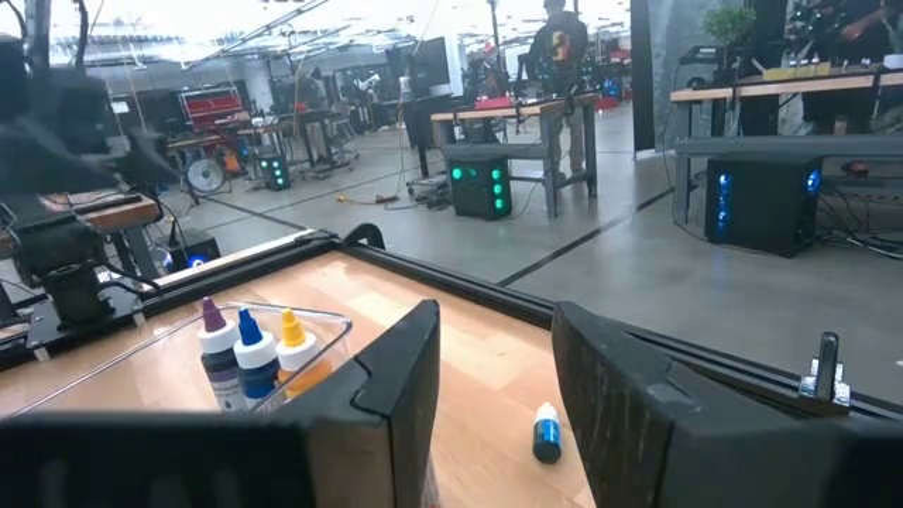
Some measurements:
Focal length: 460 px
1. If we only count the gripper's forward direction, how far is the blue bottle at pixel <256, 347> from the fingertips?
0.172 m.
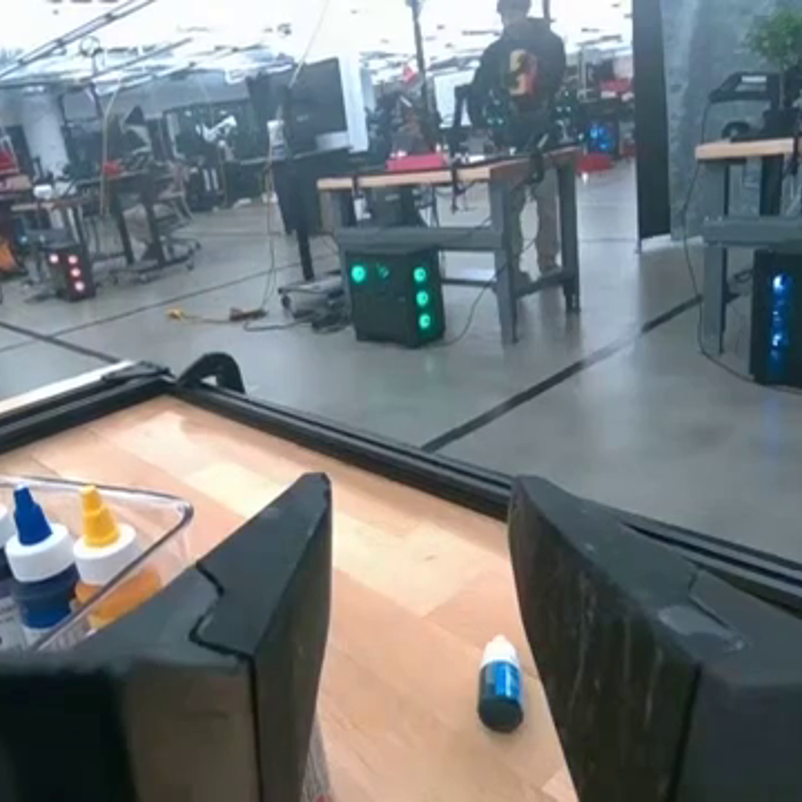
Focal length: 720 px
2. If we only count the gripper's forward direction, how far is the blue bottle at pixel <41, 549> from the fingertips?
0.172 m.
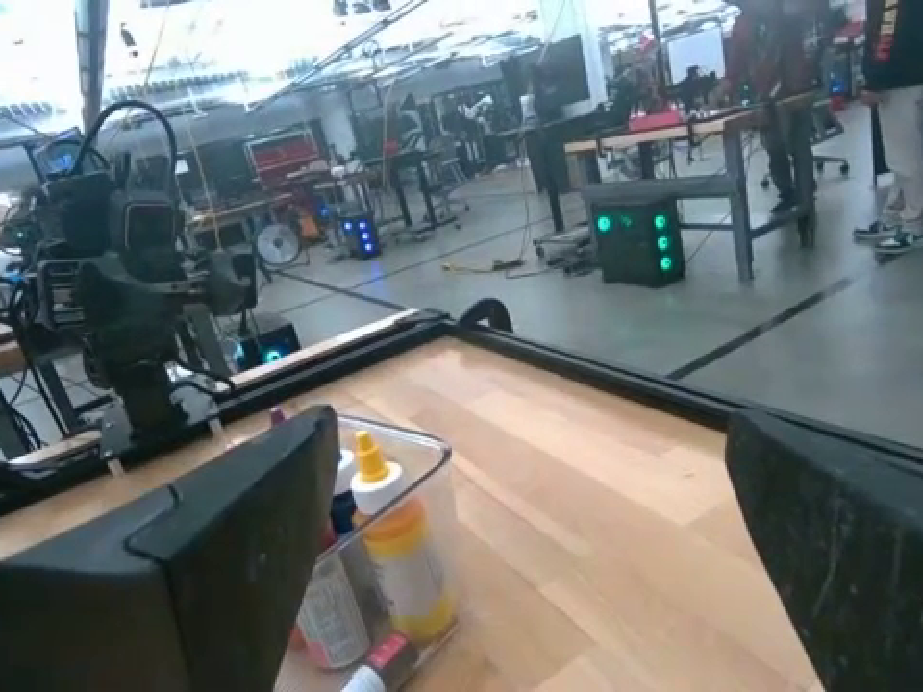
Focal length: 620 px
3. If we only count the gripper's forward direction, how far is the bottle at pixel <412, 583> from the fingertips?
0.155 m.
